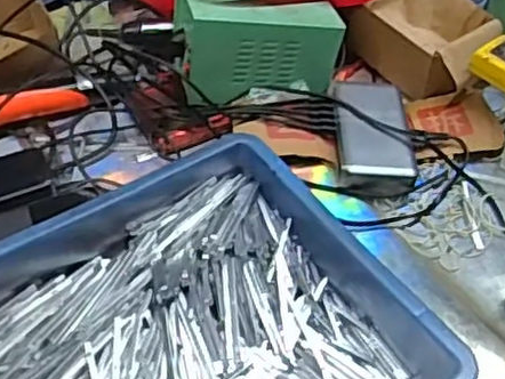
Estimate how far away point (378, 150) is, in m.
0.721
